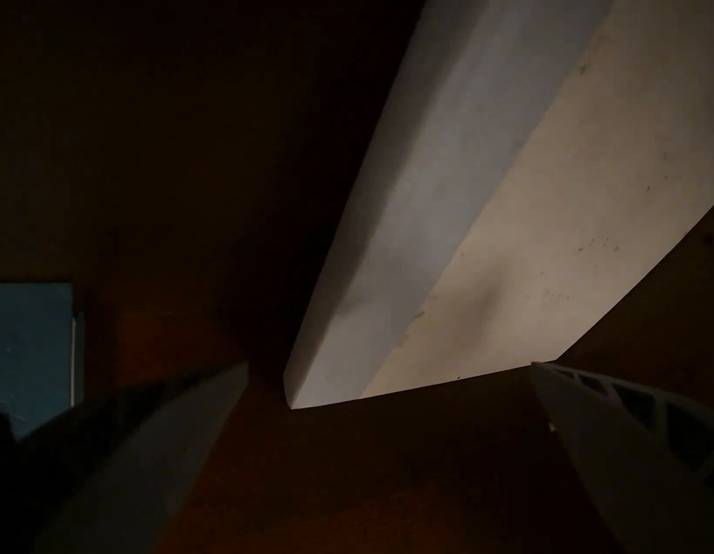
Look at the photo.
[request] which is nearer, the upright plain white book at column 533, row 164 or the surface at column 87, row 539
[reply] the surface at column 87, row 539
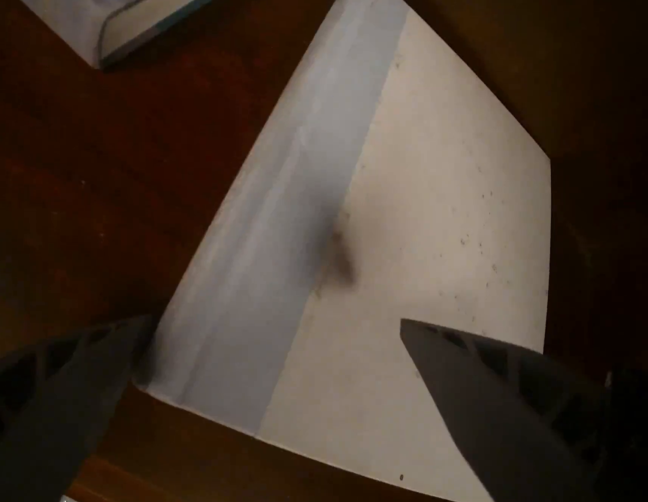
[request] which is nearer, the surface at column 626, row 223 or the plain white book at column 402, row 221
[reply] the plain white book at column 402, row 221
